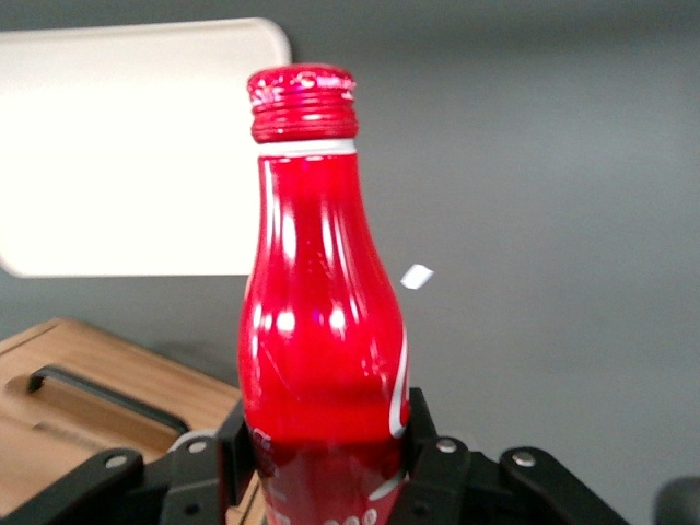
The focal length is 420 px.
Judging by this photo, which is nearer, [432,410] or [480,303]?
[480,303]

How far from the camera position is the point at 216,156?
0.457m

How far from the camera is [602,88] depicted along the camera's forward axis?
1.351 feet

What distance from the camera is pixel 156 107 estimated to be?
45.2 centimetres

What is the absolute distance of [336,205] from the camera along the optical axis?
4.33 inches

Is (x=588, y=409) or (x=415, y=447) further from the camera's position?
(x=588, y=409)

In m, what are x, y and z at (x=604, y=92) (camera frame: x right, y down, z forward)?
(0.246, -0.169, 0.412)

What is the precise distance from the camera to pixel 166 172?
18.38 inches

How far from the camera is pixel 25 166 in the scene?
1.572ft

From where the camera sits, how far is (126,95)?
452mm

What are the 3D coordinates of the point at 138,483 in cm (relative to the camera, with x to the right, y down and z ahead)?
(-5.2, 5.3, 10.0)

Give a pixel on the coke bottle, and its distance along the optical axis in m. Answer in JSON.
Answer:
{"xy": [322, 328], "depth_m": 0.109}

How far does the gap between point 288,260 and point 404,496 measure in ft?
0.199

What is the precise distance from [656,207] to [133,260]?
1.908 feet

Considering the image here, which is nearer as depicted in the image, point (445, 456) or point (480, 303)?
point (445, 456)

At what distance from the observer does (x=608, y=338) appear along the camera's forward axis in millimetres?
472

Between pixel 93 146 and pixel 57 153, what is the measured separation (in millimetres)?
45

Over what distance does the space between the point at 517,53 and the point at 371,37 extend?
145 millimetres
